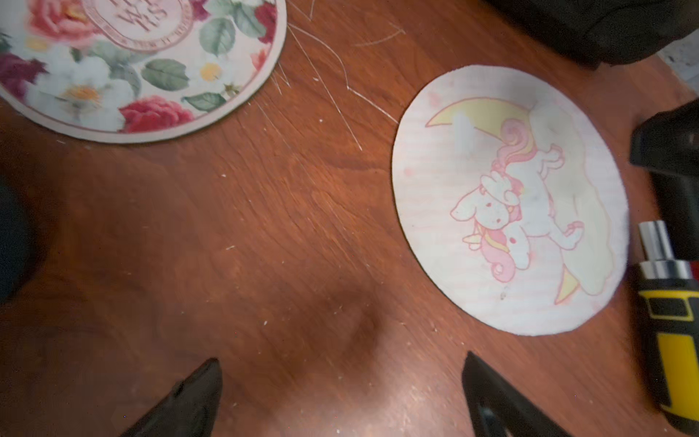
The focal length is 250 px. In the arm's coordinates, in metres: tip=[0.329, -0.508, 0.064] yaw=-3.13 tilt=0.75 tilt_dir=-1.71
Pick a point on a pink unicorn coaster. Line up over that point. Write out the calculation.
Pink unicorn coaster: pixel (513, 205)
Going straight down, the gripper lands at: (334, 342)
Gap right in the image ≈ 0.124 m
Gap up in the image ≈ 0.079 m
Image right, in the arm's axes = (cos(yaw), sin(yaw)) = (cos(-3.13), sin(-3.13)) = (-1.000, -0.012)
Image up, in the arm's axes = (-sin(yaw), cos(yaw)) = (0.012, -1.000)
Move = gap right · image right + gap up · image up = 0.124 · (-1.000, -0.012) + 0.079 · (0.012, -1.000) = (-0.123, -0.080) m
New position = tip + move = (0.329, -0.508) + (-0.123, -0.080) = (0.206, -0.588) m
Length of the move = √((-0.123)² + (-0.080)²) = 0.147 m
Lined up before the move (within 0.02 m)? 0.147 ≥ 0.02, so no
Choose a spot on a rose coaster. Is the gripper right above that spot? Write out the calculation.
Rose coaster: pixel (115, 70)
Going straight down, the gripper lands at: (334, 342)
Gap right in the image ≈ -0.137 m
Gap up in the image ≈ 0.151 m
Image right, in the arm's axes = (cos(yaw), sin(yaw)) = (cos(-3.13), sin(-3.13)) = (-1.000, -0.012)
Image up, in the arm's axes = (-sin(yaw), cos(yaw)) = (0.012, -1.000)
Move = gap right · image right + gap up · image up = -0.137 · (-1.000, -0.012) + 0.151 · (0.012, -1.000) = (0.139, -0.149) m
New position = tip + move = (0.329, -0.508) + (0.139, -0.149) = (0.468, -0.657) m
Length of the move = √(0.139² + (-0.149)²) = 0.204 m
Lined up (within 0.02 m)? 0.204 ≥ 0.02, so no
